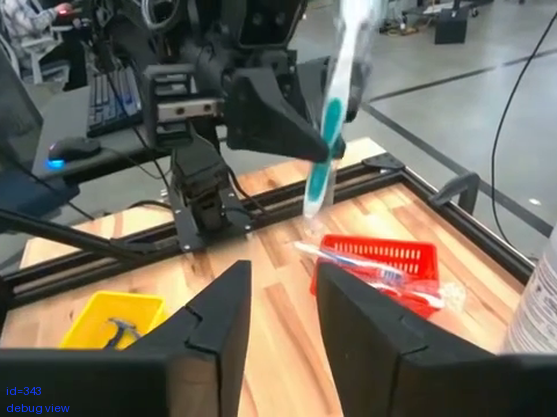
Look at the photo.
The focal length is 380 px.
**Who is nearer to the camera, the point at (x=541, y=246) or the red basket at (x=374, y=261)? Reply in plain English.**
The red basket at (x=374, y=261), by the look of it.

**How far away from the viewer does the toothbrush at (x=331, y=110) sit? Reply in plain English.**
Roughly 22.1cm.

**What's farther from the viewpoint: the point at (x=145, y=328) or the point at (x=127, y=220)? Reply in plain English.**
The point at (x=127, y=220), by depth.

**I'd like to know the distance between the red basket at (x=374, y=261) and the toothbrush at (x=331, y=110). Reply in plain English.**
About 35.8cm, straight-line.

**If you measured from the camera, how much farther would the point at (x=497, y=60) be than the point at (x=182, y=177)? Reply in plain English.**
Depth difference is 286.0cm.

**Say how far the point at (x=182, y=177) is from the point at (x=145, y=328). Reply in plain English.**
It's about 22.5cm.

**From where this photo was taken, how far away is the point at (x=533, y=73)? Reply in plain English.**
314.1cm, roughly.

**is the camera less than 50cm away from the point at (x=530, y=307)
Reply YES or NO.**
YES

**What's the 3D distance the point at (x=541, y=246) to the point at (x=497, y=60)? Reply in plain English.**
Roughly 239.0cm.

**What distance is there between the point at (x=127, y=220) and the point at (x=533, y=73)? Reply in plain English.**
Just about 355.0cm.

